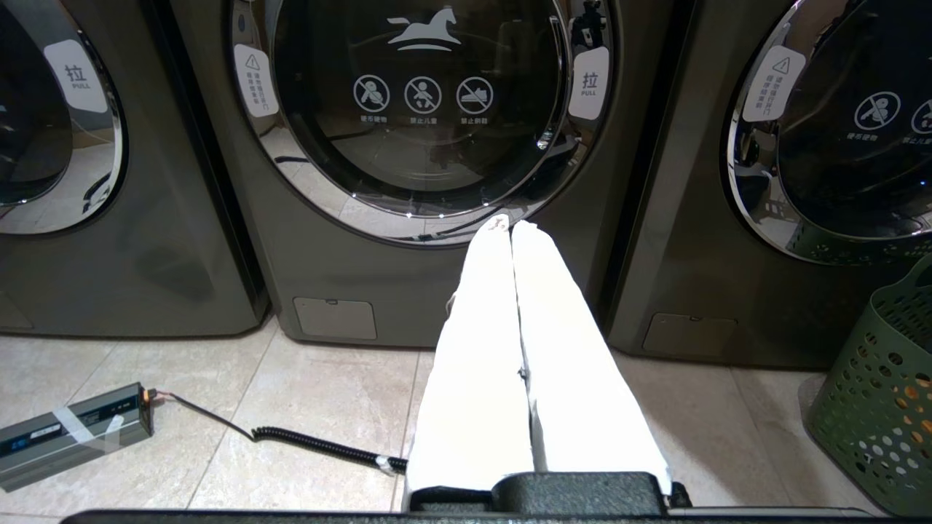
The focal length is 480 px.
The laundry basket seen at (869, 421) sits 75 cm from the camera.
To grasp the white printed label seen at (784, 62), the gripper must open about 5 cm.
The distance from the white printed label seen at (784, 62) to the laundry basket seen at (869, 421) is 57 cm.
